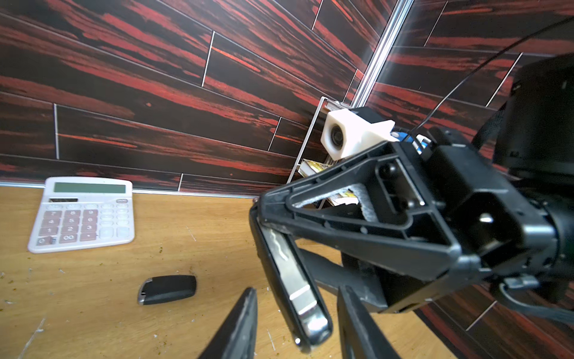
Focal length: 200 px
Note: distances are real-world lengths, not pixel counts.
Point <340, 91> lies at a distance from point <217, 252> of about 614 mm.
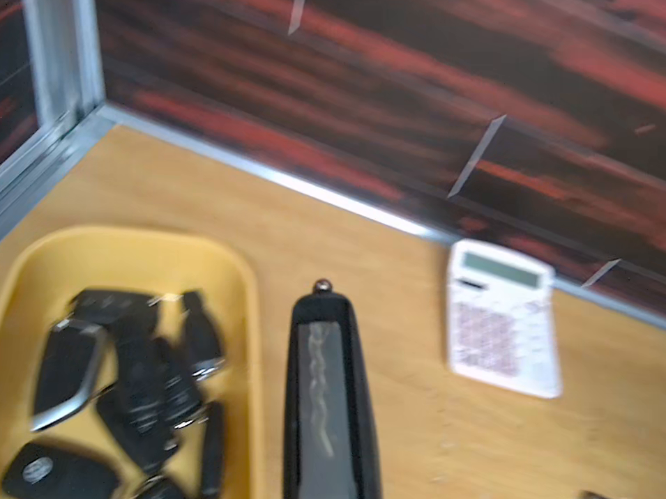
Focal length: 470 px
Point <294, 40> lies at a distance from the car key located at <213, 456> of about 369 mm.
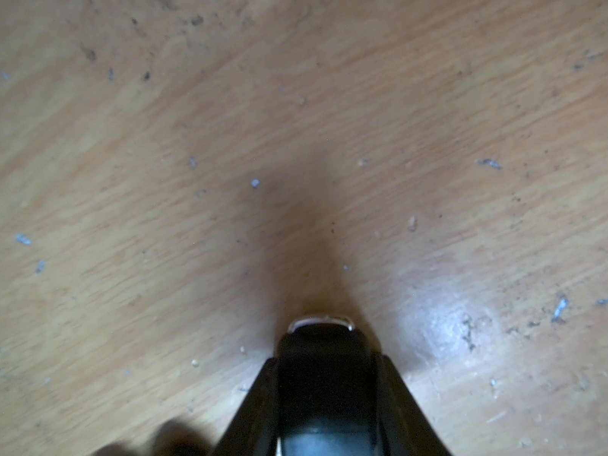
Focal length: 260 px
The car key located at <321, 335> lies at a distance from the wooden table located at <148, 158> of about 84 mm.
